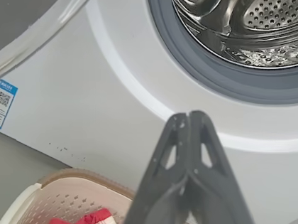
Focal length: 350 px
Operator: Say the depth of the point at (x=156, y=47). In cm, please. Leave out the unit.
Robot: 48
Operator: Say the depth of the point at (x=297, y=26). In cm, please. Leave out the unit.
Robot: 78
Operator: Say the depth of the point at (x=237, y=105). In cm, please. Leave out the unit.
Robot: 51
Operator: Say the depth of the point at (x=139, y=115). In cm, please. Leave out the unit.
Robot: 54
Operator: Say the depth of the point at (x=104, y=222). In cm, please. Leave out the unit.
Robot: 51
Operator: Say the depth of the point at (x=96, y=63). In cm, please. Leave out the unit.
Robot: 50
